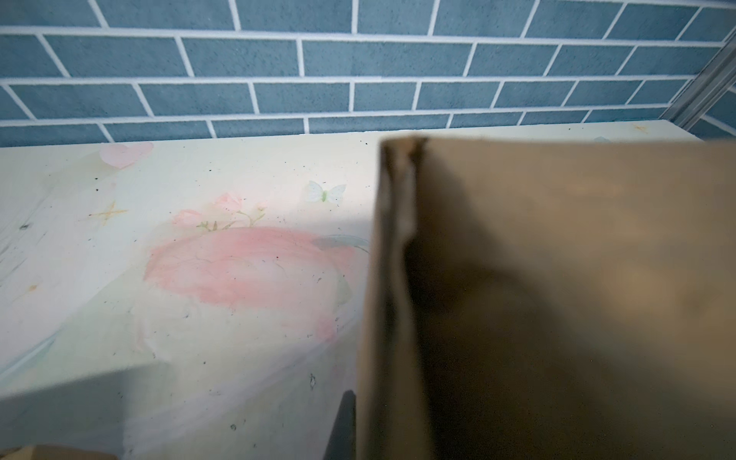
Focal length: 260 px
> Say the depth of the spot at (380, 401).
I'd say 13.6 cm.
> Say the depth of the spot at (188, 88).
I'd say 30.9 cm.
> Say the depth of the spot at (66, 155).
I'd say 28.4 cm.
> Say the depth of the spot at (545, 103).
I'd say 40.7 cm.
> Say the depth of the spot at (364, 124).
I'd say 38.0 cm.
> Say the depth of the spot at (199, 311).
I'd say 18.6 cm.
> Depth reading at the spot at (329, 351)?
Close to 17.3 cm.
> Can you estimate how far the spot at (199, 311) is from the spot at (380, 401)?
Approximately 14.0 cm.
